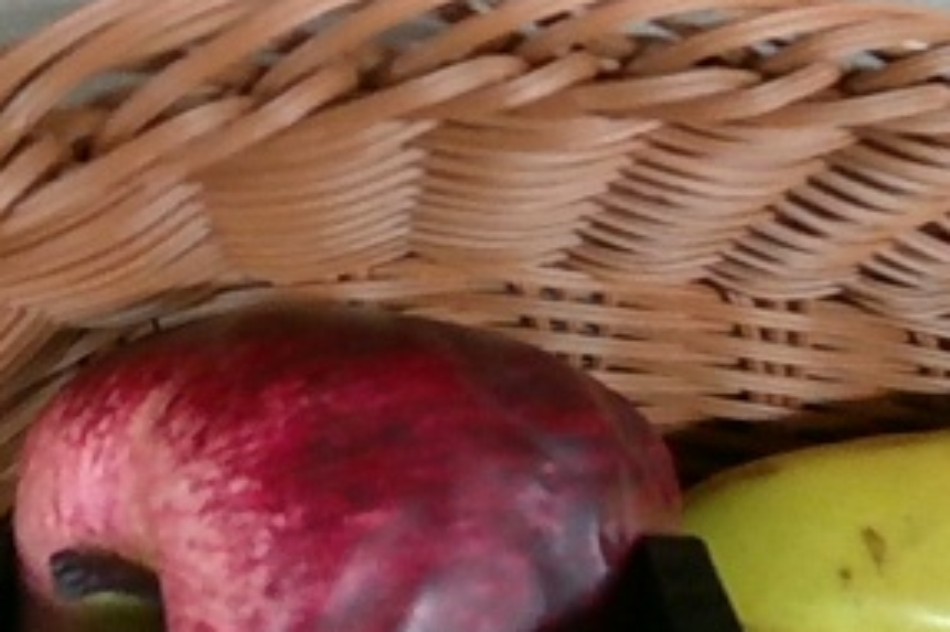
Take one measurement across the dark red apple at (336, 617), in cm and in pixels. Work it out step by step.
Physical size ≈ 6.4 cm
Endpoints: (21, 617), (617, 617)
Size in pixels = 617 − 21 = 596 px
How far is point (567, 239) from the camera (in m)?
0.170
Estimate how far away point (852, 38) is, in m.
0.137
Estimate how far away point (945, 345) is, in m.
0.195
